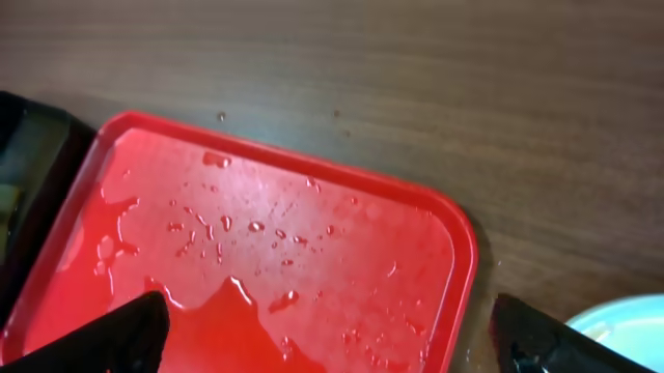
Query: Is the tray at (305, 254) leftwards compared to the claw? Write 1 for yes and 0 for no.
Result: 1
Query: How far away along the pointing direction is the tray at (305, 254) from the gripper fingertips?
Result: 6.2 in
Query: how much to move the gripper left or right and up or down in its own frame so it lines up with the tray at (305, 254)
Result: left by 0.8 in / down by 3.8 in
